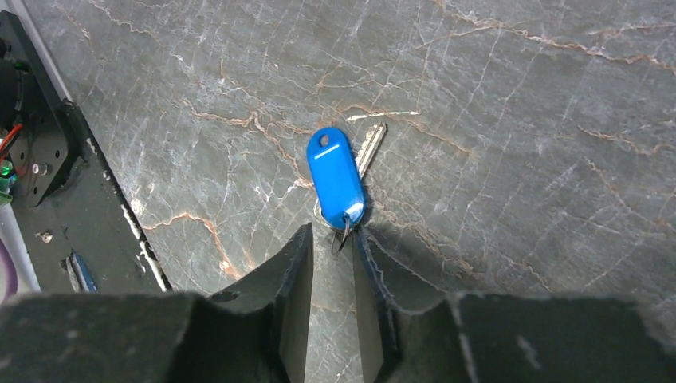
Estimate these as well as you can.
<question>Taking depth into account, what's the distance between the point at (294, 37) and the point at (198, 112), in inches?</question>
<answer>2.9 inches</answer>
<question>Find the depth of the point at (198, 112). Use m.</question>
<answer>0.207 metres</answer>
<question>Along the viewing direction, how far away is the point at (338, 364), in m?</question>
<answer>0.155 metres</answer>
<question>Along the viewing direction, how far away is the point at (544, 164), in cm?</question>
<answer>12.3 centimetres</answer>
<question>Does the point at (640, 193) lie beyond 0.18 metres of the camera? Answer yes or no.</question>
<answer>no</answer>
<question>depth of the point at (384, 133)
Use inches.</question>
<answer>6.0 inches</answer>
